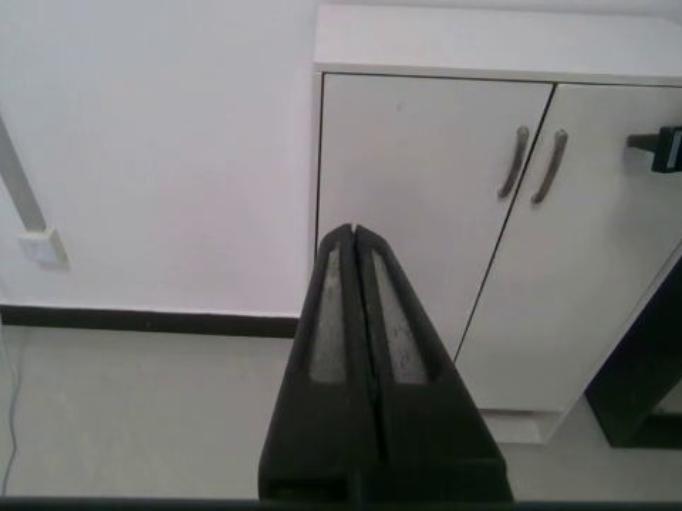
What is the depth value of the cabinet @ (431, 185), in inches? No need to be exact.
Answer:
Approximately 20 inches.
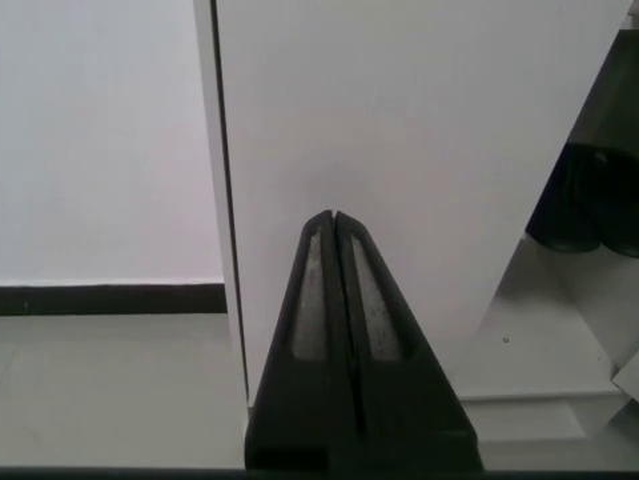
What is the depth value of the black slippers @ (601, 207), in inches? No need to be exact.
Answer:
Approximately 17 inches.
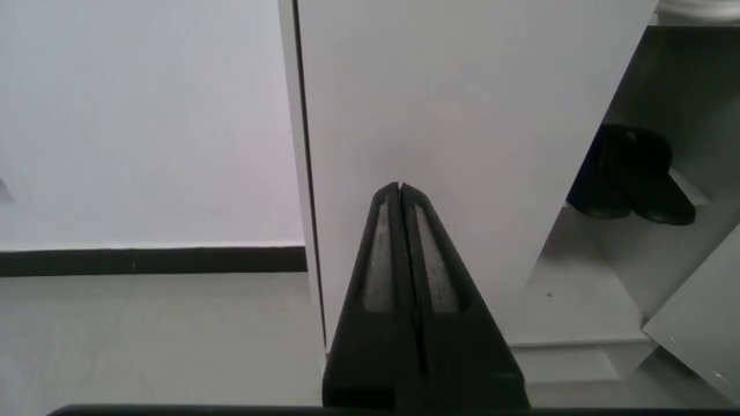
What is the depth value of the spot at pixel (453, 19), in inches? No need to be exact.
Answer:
Approximately 8 inches.
